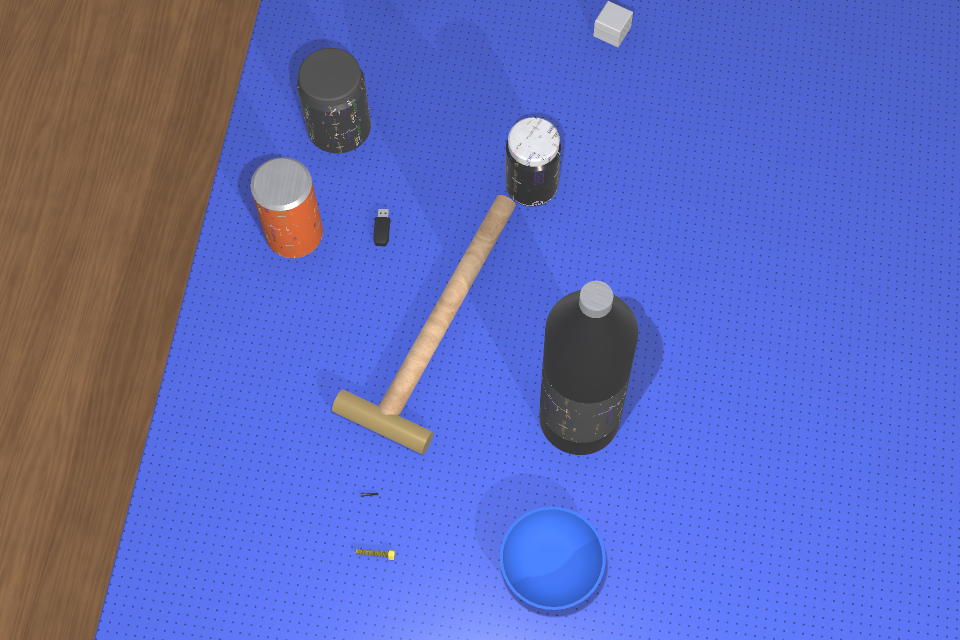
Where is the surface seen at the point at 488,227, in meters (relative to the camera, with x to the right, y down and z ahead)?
(0.010, -0.105, 1.708)

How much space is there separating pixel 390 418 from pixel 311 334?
0.146 metres

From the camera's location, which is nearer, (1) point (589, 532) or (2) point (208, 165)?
(1) point (589, 532)

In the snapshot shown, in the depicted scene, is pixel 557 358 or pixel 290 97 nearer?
pixel 557 358

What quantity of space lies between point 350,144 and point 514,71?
0.224m

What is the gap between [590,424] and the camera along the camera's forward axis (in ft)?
5.042

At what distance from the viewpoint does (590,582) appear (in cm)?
154.9

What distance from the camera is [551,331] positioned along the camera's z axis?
4.654 ft

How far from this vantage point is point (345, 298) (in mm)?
1702

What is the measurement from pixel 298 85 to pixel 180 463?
0.442m

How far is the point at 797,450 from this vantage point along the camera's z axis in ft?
5.324

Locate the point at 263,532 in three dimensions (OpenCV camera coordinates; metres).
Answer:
(-0.228, 0.224, 1.592)

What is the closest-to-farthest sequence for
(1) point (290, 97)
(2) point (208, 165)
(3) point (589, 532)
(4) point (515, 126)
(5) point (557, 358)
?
1. (5) point (557, 358)
2. (3) point (589, 532)
3. (4) point (515, 126)
4. (1) point (290, 97)
5. (2) point (208, 165)

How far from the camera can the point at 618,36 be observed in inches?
71.42

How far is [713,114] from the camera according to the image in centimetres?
179.5

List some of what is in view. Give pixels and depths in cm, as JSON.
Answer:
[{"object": "jar", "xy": [334, 100], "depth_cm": 167.4}]

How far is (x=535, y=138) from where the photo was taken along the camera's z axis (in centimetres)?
166.1

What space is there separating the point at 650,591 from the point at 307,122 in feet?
2.154
